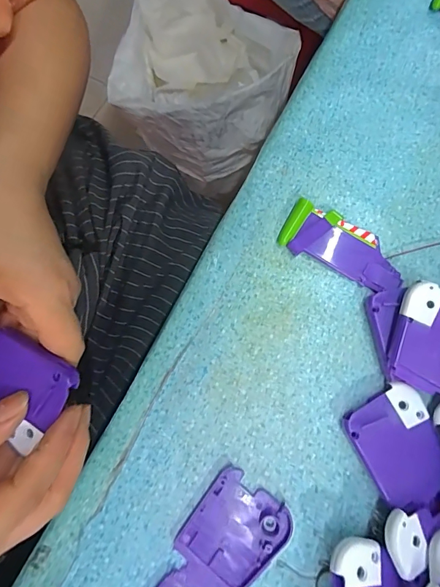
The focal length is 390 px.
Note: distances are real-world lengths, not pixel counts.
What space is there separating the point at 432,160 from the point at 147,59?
25.77 inches

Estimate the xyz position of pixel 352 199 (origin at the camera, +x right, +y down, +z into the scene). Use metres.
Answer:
(0.101, -0.073, 0.281)

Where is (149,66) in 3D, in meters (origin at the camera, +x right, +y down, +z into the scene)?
(-0.138, -0.454, 0.725)

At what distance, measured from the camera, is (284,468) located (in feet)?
0.867

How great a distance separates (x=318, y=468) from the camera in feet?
0.862

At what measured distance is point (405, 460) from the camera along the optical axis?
0.247 m

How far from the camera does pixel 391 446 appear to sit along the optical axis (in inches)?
9.78

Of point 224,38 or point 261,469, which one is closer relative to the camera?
point 261,469

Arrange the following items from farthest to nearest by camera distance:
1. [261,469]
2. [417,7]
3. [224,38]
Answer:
[224,38]
[417,7]
[261,469]

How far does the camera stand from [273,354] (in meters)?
0.274

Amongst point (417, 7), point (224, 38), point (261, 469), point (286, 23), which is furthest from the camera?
point (224, 38)

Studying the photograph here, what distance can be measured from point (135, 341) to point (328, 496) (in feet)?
0.695

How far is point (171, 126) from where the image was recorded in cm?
66.5

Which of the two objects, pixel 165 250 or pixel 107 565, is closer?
pixel 107 565

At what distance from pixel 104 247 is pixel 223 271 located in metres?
0.148

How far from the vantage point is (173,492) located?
26.8 cm

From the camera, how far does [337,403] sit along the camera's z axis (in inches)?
10.49

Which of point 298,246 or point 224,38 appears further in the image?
point 224,38

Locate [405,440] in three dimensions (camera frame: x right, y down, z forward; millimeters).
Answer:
(115, 87, 249)

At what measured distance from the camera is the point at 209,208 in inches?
17.32

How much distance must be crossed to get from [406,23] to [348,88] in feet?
0.277

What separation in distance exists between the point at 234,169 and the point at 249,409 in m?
0.614
